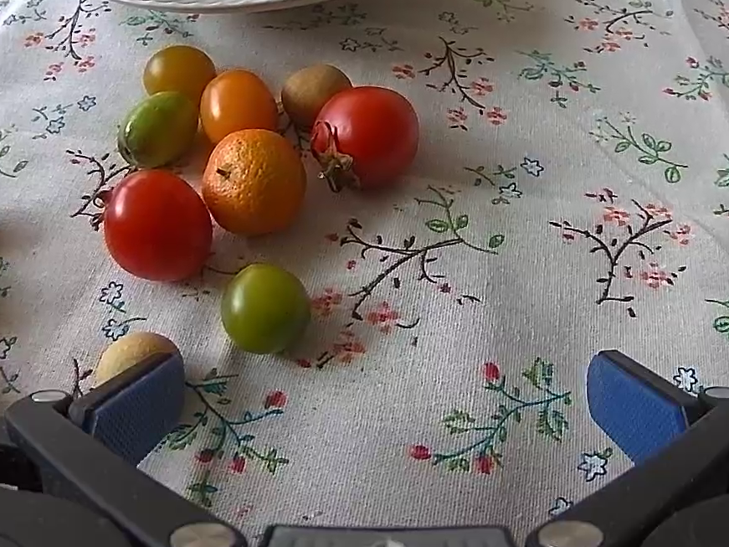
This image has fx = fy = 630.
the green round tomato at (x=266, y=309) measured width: 2.6 cm
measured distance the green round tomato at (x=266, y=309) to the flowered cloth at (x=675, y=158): 18.4 cm
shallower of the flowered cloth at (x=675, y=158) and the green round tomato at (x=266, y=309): the green round tomato
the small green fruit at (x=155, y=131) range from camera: 22.4 cm
